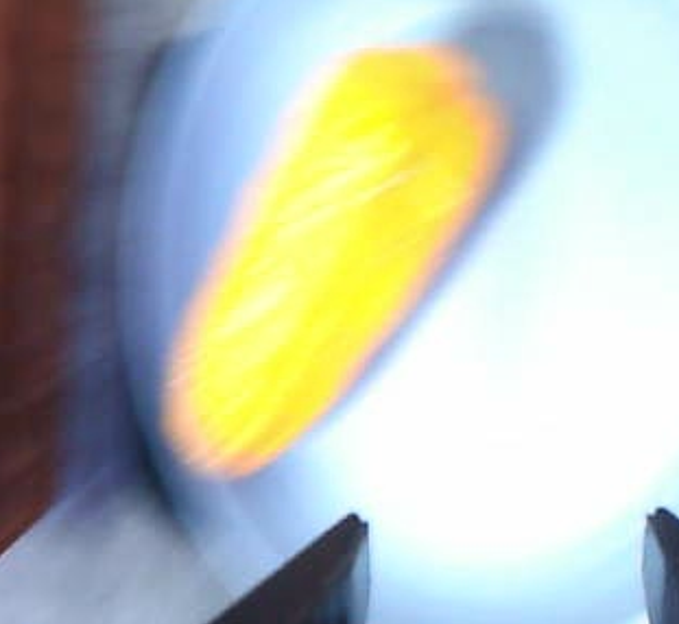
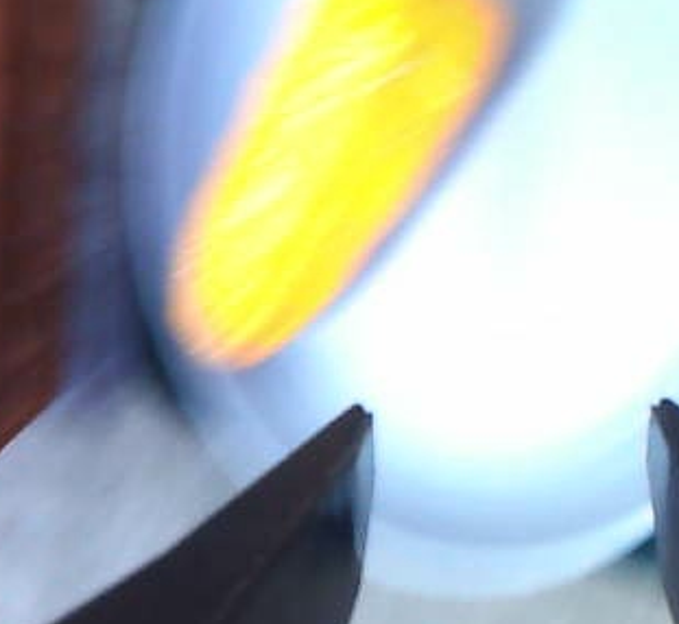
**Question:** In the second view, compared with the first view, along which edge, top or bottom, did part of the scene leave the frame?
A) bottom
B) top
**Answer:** B)

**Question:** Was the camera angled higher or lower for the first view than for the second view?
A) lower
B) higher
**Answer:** B)

